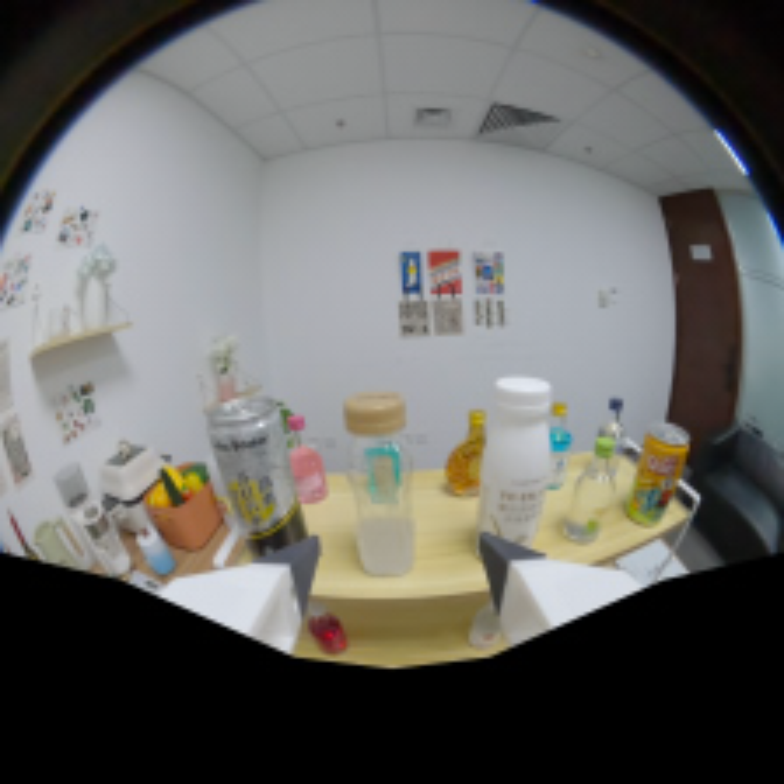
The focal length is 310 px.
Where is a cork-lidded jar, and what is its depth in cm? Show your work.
Pixel: (379, 484)
Endpoints: (352, 486), (411, 482)
Apparent size = √((411 - 352)² + (486 - 482)²) = 59 px
Physical size ≈ 3.9 cm
Depth = focal length × physical size / apparent size = 310 × 3.9 / 59 = 20.5 cm
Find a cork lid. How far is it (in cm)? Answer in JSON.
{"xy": [376, 414], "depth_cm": 17.8}
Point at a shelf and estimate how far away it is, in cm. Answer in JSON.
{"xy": [421, 586], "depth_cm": 20.2}
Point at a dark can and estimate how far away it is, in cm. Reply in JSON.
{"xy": [246, 477], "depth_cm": 18.1}
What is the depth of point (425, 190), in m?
1.706
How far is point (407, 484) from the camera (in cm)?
19.6
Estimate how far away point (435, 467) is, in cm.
222.7
